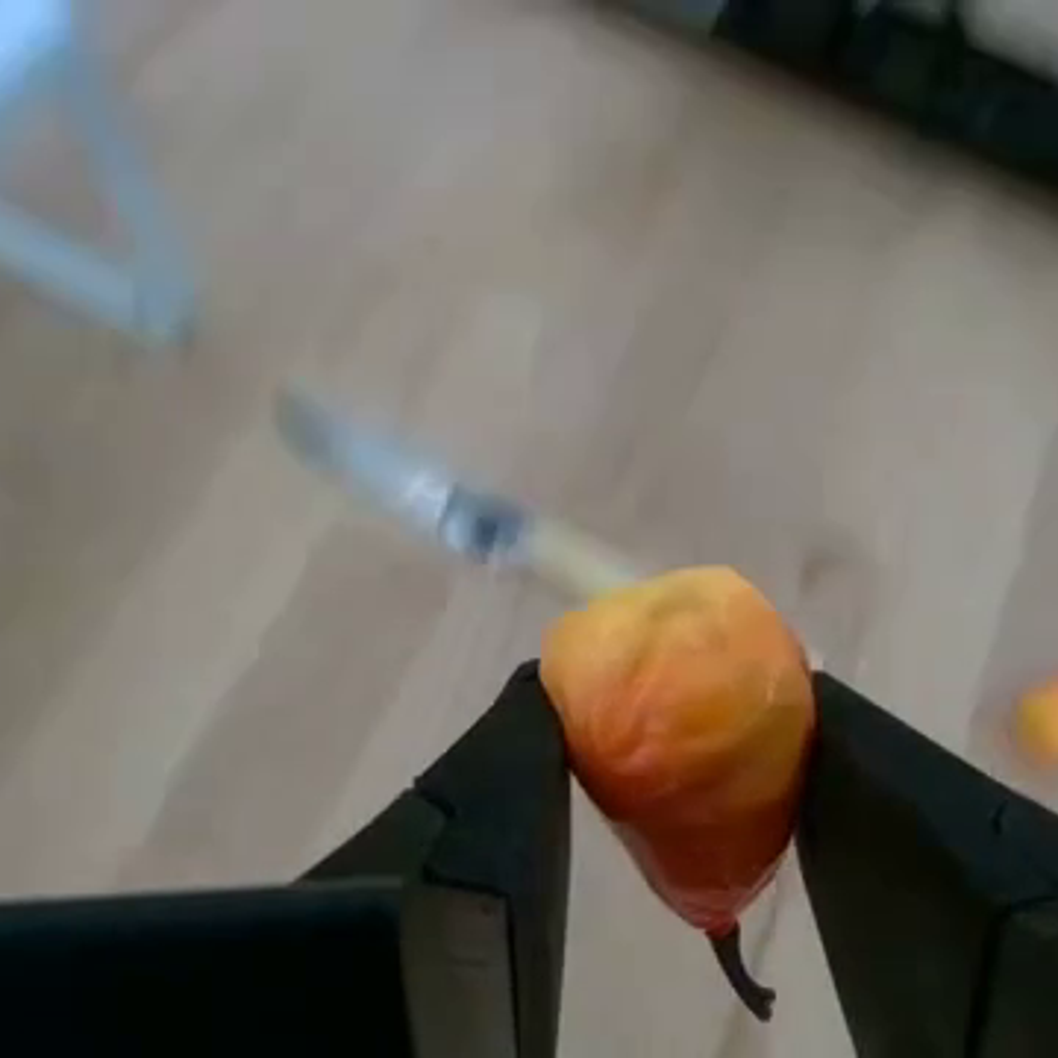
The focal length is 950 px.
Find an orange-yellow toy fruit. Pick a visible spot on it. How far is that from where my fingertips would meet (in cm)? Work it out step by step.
Where the fingertips would meet: at (683, 705), depth: about 11.0 cm
Orange-yellow toy fruit: at (677, 671), depth: about 9.2 cm
Forward = object depth - fingertip depth = 9.2 - 11.0 = -1.8 cm
Right of the fingertips: about -0.2 cm
Down from the fingertips: about -0.6 cm
Total distance = sqrt(forward^2 + right^2 + down^2) = sqrt((-1.8)^2 + (-0.2)^2 + (-0.6)^2) = 1.9 cm
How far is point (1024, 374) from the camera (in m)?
0.40
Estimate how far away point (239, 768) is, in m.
0.30
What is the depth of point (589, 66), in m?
0.43
